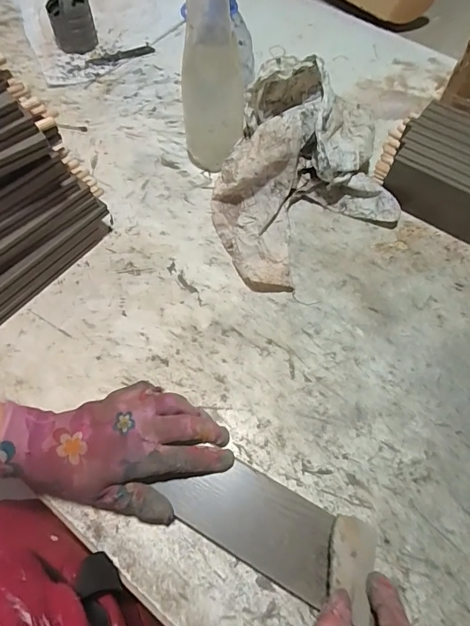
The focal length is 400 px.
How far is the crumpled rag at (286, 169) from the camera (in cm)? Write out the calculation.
Opposite edges: (290, 56), (290, 291)
True size ≈ 27.2 cm
Size in pixels = 291 - 56 = 235 px
Depth = focal length × true size / size in pixels = 400 × 27.2 / 235 = 46.3 cm
